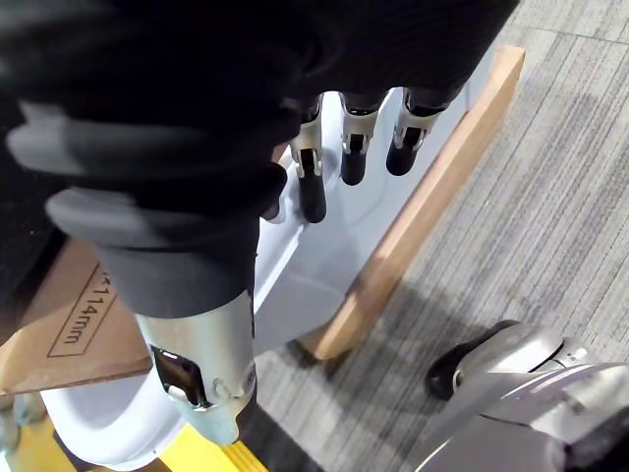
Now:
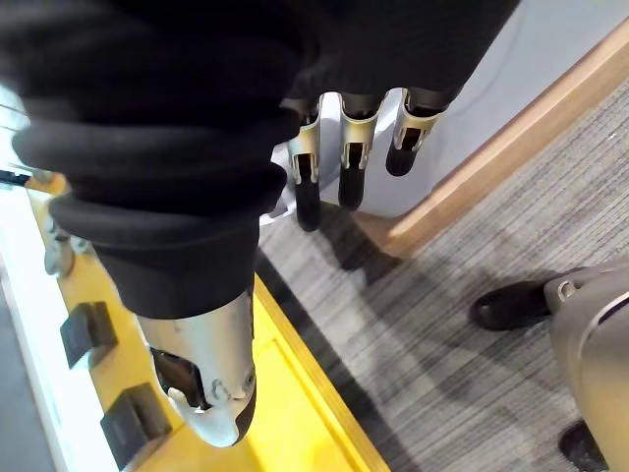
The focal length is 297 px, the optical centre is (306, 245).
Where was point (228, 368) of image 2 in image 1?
on the gripper
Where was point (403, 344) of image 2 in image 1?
[377, 435]
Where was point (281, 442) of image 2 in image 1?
out of view
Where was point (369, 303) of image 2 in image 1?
[334, 398]
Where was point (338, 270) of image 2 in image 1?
[297, 370]
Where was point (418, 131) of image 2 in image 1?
on the gripper
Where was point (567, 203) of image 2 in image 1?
[471, 265]
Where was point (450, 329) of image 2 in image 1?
[414, 408]
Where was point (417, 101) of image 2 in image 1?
on the gripper
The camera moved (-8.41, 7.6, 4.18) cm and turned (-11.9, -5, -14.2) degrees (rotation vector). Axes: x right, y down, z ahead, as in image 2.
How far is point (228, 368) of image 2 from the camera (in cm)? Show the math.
Match in image 1: it moves with the camera, so can't triangulate
Estimated depth ≈ 7.3 cm
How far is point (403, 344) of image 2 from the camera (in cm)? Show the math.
Match in image 1: (377, 435)
Lens distortion: small
Without the rotation = (377, 435) rotated by (11.9, 5, 14.2) degrees = (358, 373)
Parallax in x = 358 − 403 = -45 px
Pixels from centre = 358 − 306 = 52 px
Depth = (focal length × move right − pixels from centre × move ahead) ÷ parallax = (297 × (-8.41) − 52 × 4.18) ÷ (-45) = (-2497.77 − 217.36) ÷ (-45) = -2715.13 ÷ (-45) = 60.3 cm
